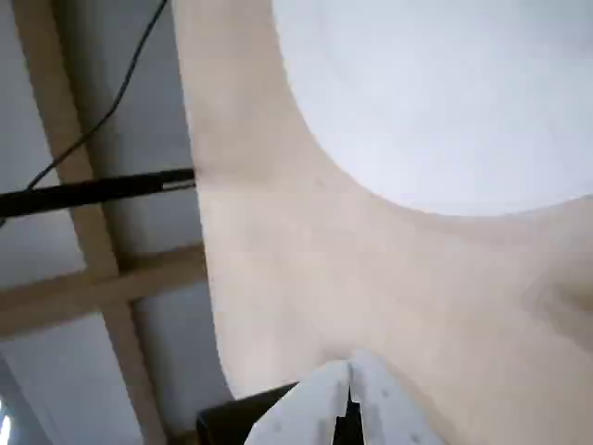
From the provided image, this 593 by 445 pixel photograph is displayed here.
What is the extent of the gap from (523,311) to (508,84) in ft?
0.20

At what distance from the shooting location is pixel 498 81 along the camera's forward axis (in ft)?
0.40

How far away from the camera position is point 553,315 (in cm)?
12.1

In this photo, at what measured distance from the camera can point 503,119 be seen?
124 millimetres

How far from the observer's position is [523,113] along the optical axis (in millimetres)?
118

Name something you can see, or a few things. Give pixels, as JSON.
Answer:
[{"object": "plate", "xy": [445, 92]}]

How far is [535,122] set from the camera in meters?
0.12

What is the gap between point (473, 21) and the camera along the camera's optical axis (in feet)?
0.40

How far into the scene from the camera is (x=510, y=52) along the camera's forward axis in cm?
11.5

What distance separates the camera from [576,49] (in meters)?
0.10

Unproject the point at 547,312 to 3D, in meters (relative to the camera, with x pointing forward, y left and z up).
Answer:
(0.122, -0.057, -0.025)

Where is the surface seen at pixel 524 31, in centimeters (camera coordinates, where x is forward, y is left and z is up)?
(10.9, -4.7, 4.7)
